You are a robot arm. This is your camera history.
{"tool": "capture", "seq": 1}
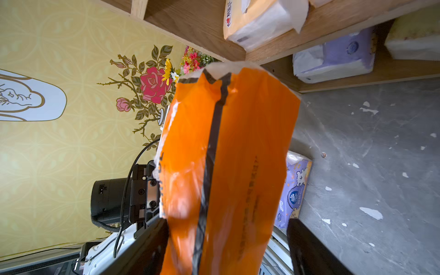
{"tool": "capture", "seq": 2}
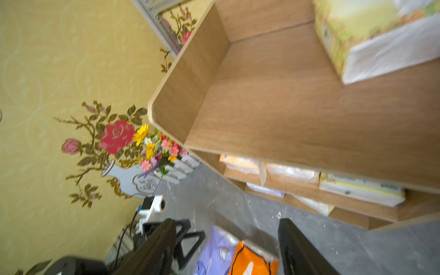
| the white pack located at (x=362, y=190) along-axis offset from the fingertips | 4.0 inches. |
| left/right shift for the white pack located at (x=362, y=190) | Right by 7.5 inches. |
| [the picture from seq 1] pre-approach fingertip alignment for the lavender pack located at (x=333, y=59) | Right by 6.2 inches, up by 3.3 inches. |
